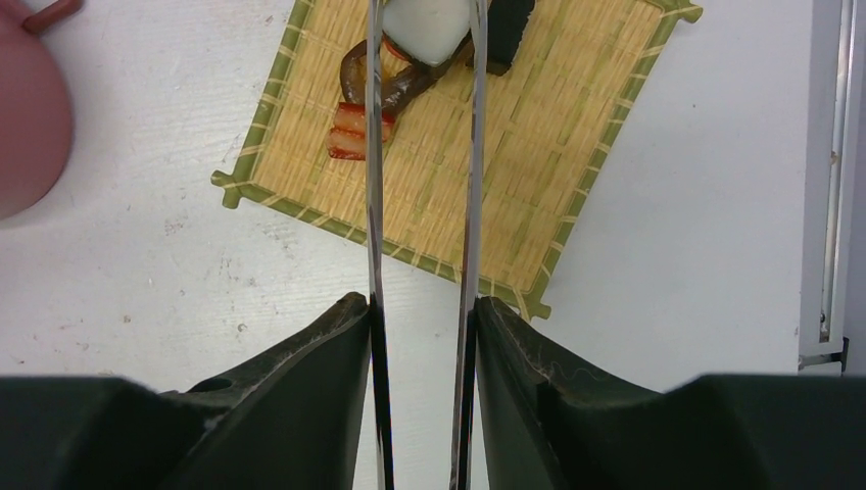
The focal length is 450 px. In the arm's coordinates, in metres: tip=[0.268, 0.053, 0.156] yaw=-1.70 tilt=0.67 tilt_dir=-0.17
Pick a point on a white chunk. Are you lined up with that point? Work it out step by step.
White chunk: at (425, 25)
Going straight down, the gripper lands at: (416, 227)
Error right in the picture ≈ 0.005 m
Error up in the picture ≈ 0.112 m
Picture right, in the arm's axes = (cos(yaw), sin(yaw)) = (cos(-1.70), sin(-1.70)) = (-0.129, -0.992)
Picture up, in the arm's axes = (-sin(yaw), cos(yaw)) = (0.992, -0.129)
Move = error right · picture right + error up · picture up = 0.005 · (-0.129, -0.992) + 0.112 · (0.992, -0.129) = (0.110, -0.019) m
Goal = tip + move = (0.268, 0.053) + (0.110, -0.019) = (0.378, 0.034) m
Length of the move = √(0.110² + (-0.019)²) = 0.112 m
Lined up (within 0.02 m)? 0.112 ≥ 0.02, so no
